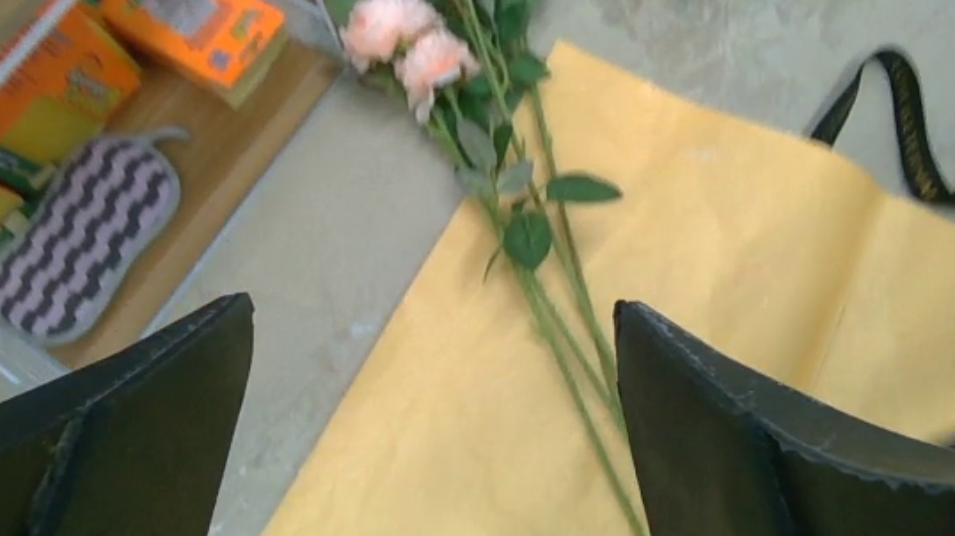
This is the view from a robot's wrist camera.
Operator: A card covers exactly one half of the image, right or left. Which half must it be if the striped sponge is hidden?
Robot: left
Operator: Measuring x from the photo's centre, increasing to the left, is the striped sponge's horizontal error positive or negative?
Robot: positive
